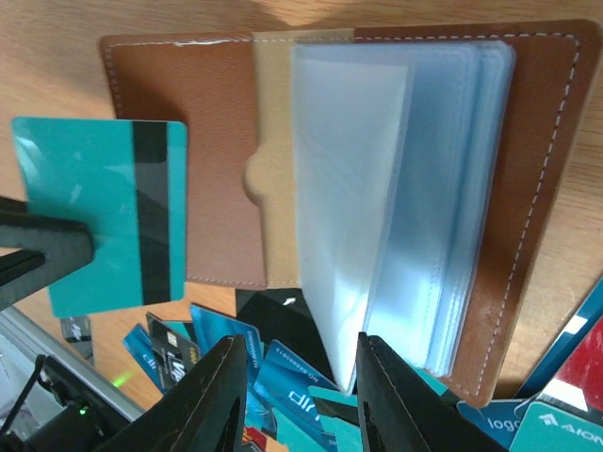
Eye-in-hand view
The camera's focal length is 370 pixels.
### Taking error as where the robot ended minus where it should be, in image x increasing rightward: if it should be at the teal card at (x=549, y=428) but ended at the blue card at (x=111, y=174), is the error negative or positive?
Negative.

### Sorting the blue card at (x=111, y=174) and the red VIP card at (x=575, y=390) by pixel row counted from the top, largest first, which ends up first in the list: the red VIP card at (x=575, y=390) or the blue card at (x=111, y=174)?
The red VIP card.

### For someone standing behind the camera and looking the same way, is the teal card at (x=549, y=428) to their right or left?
Right.

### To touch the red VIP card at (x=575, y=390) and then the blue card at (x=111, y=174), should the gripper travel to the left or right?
Left.

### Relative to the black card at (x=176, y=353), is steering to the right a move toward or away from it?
Away from.

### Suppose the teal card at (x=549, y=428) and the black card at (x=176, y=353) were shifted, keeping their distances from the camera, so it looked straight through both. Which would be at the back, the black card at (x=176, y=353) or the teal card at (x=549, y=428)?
The black card.

